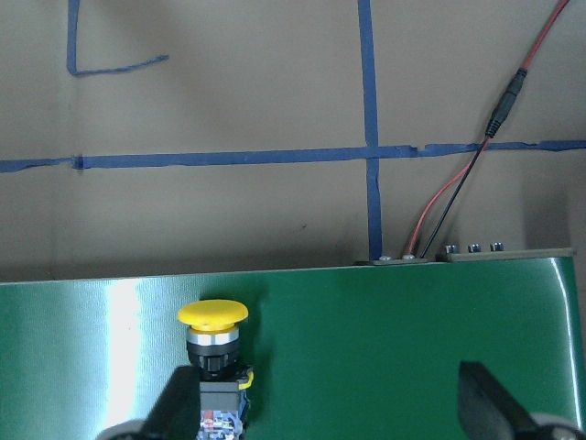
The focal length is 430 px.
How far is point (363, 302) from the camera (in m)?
0.257
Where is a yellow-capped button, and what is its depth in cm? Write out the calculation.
Pixel: (211, 315)
Edges: (178, 315), (247, 315)
Span in the image = 247 - 178 = 69 px
True span ≈ 4.0 cm
Distance = focal length × true span / span in the image = 430 × 4.0 / 69 = 24.9 cm
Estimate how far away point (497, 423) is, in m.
0.116
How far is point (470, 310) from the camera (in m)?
0.255
